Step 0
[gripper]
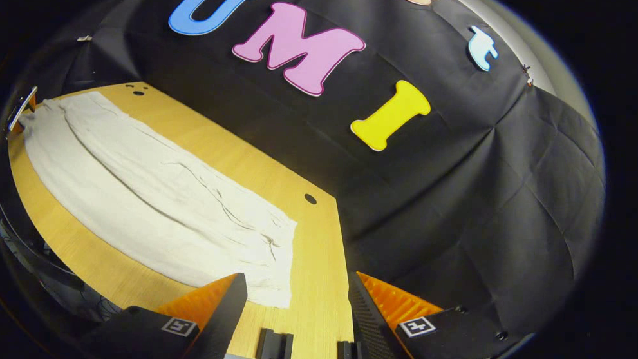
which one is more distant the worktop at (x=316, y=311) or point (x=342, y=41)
point (x=342, y=41)
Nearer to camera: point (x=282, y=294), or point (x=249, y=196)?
point (x=282, y=294)
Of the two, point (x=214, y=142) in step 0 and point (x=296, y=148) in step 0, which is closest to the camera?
point (x=214, y=142) in step 0
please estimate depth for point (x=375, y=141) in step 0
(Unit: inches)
roughly 29.1 in
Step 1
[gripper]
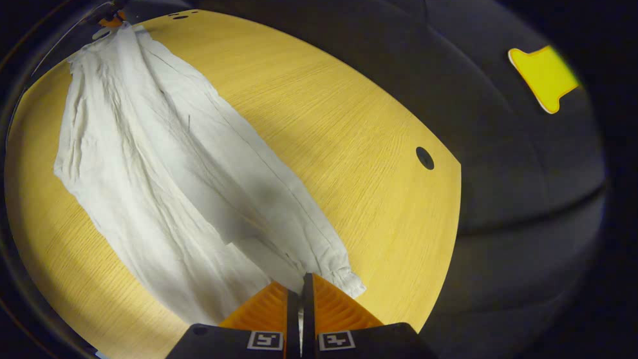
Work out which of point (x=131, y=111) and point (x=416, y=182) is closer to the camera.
point (x=131, y=111)
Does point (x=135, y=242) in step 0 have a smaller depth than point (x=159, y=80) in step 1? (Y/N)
N
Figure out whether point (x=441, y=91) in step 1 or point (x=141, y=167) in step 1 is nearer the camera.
point (x=141, y=167) in step 1
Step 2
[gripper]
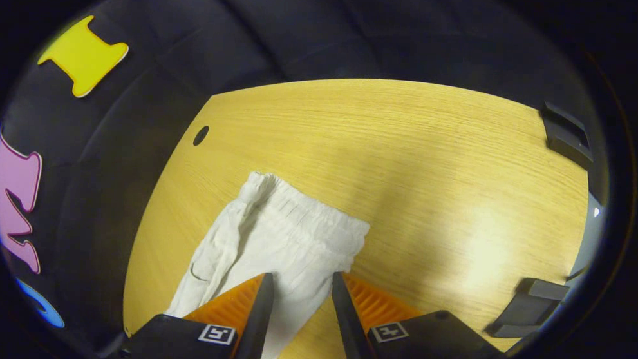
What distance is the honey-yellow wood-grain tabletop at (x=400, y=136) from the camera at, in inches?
roughly 7.2 in
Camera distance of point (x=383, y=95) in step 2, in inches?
roughly 8.4 in
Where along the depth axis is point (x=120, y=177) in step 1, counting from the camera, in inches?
roughly 4.5 in
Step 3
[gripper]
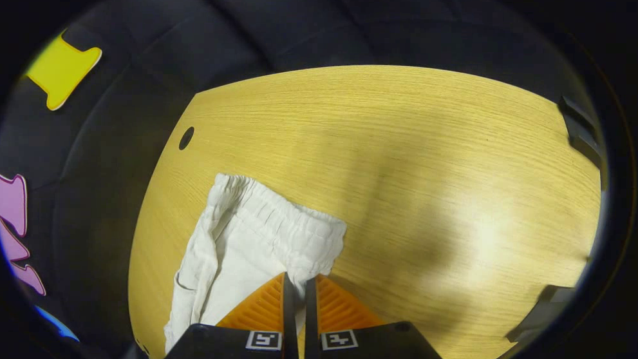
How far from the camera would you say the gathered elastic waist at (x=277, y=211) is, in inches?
roughly 6.4 in
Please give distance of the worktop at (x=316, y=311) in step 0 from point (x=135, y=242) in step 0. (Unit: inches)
roughly 14.5 in
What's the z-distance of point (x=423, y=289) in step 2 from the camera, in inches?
roughly 4.7 in
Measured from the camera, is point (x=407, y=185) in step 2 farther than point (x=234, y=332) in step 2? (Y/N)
Y
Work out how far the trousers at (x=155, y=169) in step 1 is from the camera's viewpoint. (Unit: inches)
roughly 5.4 in
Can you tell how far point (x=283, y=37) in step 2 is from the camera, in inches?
roughly 17.1 in
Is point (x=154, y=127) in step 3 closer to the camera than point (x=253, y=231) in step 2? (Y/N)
N
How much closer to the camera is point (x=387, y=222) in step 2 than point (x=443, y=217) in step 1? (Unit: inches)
5.9 in
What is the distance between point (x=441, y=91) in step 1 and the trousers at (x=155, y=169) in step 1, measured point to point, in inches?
roughly 19.4 in
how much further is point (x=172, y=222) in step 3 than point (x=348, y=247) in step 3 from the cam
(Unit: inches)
roughly 5.4 in
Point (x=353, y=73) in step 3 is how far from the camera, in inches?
roughly 7.9 in
